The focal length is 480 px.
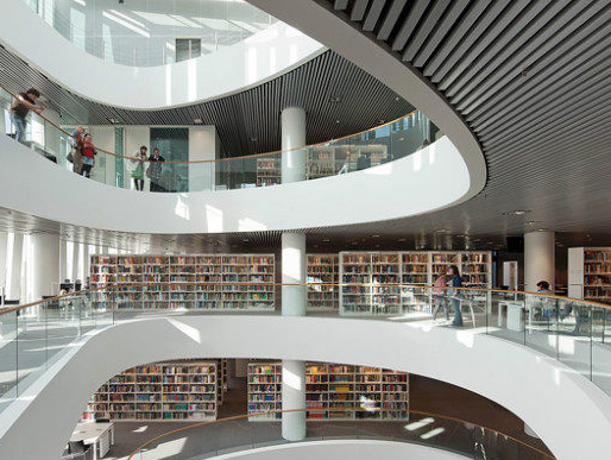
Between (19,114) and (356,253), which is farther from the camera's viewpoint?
(356,253)

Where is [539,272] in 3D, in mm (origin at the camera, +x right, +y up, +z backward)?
(4772, -920, -10264)

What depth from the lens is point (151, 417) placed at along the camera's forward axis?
35.1 feet

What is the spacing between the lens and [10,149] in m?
5.28

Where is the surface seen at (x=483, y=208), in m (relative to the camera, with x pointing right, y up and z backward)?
(2.42, 0.27, -6.89)

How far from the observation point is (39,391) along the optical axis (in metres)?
3.80

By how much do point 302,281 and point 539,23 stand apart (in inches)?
306

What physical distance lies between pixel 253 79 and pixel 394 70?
676cm

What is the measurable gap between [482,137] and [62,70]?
8.27m

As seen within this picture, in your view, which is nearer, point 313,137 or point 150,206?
point 150,206

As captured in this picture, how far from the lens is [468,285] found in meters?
10.3

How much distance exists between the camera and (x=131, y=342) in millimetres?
8054

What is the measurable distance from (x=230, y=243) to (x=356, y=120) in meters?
4.28

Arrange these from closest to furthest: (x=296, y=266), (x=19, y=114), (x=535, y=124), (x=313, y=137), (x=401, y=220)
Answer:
(x=535, y=124)
(x=19, y=114)
(x=401, y=220)
(x=296, y=266)
(x=313, y=137)

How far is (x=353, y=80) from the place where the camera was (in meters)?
8.43

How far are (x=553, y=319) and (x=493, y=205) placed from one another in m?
1.74

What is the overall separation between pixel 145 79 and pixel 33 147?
4787 millimetres

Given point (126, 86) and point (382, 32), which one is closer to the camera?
point (382, 32)

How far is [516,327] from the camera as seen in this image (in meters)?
6.31

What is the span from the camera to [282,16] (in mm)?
2065

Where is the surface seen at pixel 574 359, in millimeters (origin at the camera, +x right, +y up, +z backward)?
(2638, -1293, -4864)

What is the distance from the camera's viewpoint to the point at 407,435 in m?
9.13

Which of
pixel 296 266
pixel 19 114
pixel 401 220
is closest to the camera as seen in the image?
pixel 19 114
